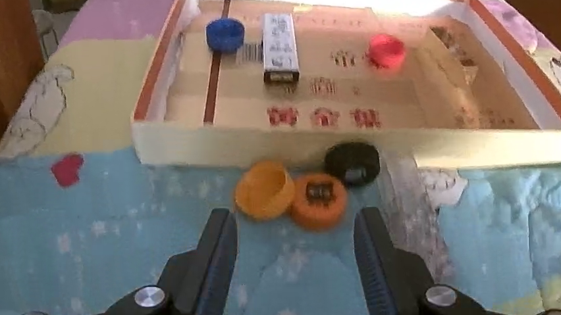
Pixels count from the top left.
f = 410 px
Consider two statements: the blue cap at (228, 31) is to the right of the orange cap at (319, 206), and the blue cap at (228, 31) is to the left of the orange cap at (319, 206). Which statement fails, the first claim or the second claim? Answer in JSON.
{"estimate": "the first claim"}
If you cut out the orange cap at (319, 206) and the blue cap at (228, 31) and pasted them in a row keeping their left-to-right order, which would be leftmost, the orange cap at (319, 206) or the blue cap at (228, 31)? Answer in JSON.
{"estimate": "the blue cap"}
